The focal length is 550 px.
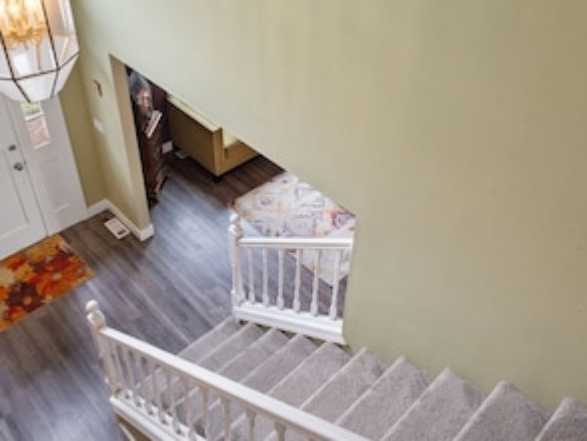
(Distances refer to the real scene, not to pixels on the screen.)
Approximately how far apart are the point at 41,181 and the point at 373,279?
328 centimetres

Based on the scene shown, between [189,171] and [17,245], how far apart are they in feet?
5.94

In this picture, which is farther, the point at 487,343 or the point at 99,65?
the point at 99,65

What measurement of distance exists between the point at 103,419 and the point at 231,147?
9.45 ft

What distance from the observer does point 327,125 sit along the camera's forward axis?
238 centimetres

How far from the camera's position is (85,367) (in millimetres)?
4071

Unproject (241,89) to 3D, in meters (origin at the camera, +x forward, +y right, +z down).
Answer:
(2.72, -0.27, -0.67)

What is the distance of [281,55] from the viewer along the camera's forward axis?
94.0 inches

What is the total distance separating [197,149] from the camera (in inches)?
225

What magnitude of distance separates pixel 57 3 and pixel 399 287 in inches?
72.9

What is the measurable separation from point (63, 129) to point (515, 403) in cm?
389

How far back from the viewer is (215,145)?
18.0ft

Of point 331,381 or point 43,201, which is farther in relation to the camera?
point 43,201

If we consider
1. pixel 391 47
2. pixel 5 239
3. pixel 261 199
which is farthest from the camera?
pixel 261 199

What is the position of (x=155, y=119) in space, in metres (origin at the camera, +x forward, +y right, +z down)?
(5.23, -1.35, -1.00)

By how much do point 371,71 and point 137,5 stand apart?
1.79 metres

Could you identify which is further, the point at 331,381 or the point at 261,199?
the point at 261,199

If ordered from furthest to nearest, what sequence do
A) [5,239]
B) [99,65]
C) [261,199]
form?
[261,199], [5,239], [99,65]

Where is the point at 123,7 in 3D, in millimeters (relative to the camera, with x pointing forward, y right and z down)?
(3275, -1074, -1345)

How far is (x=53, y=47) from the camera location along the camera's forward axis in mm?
1932

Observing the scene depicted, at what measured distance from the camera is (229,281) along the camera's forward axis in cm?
465

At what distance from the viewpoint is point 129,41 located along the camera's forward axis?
134 inches

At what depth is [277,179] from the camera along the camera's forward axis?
5888mm
